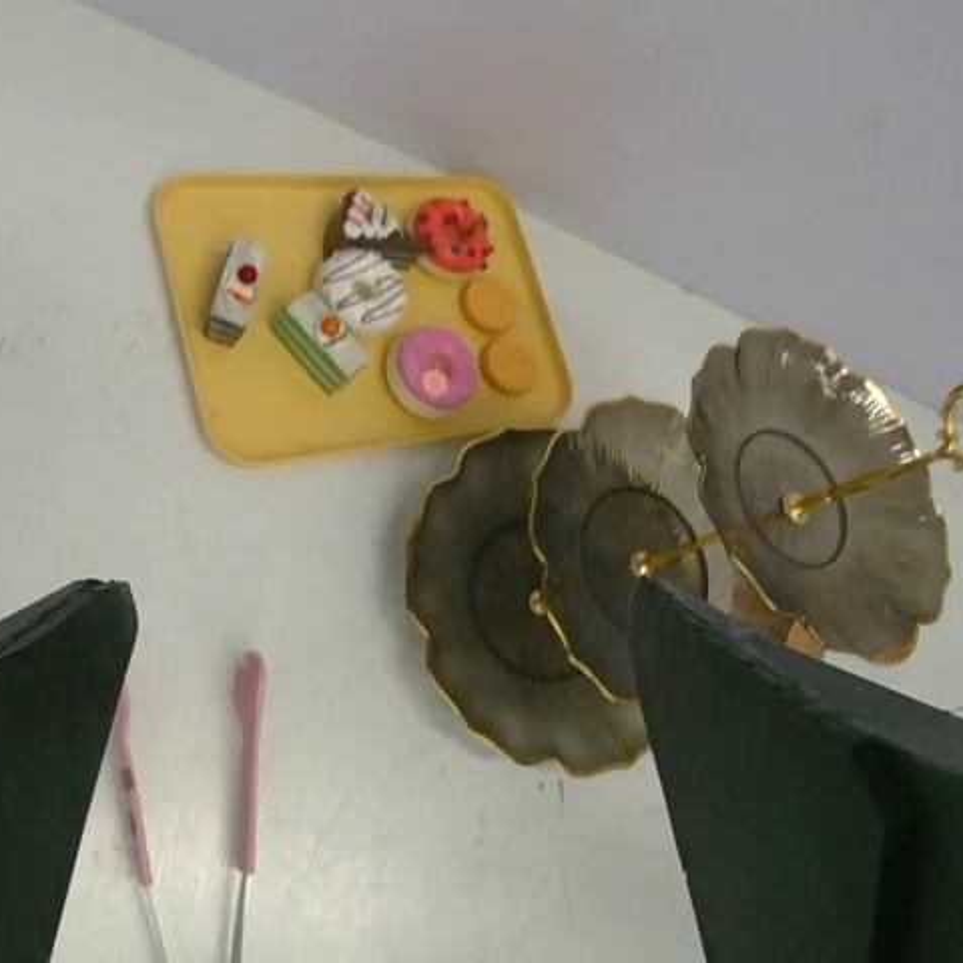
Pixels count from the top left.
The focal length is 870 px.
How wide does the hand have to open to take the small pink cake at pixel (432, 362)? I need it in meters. about 0.066 meters
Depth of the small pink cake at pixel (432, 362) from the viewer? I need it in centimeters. about 64.2 centimeters
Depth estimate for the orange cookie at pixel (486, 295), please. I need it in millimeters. about 690 millimeters
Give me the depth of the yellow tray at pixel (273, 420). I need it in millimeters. about 599 millimeters
